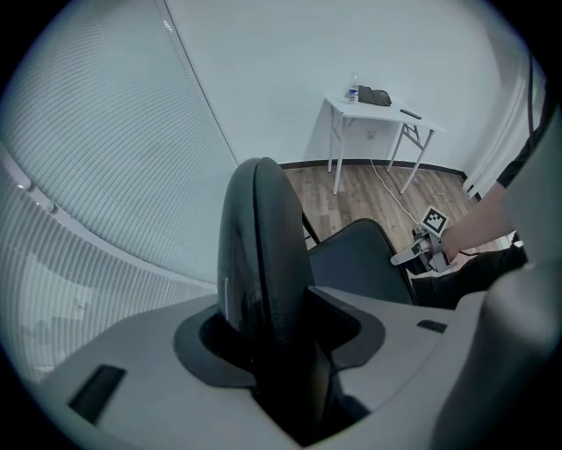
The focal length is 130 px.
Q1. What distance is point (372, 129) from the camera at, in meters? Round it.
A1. The camera is 1.06 meters from point (372, 129).

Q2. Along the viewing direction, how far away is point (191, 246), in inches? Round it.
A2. About 27 inches.

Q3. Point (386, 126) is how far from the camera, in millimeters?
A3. Looks like 984 millimeters.

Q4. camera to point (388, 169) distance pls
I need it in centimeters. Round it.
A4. Its depth is about 129 centimeters.

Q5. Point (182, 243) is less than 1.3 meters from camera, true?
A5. Yes.

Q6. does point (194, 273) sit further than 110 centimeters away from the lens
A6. No.

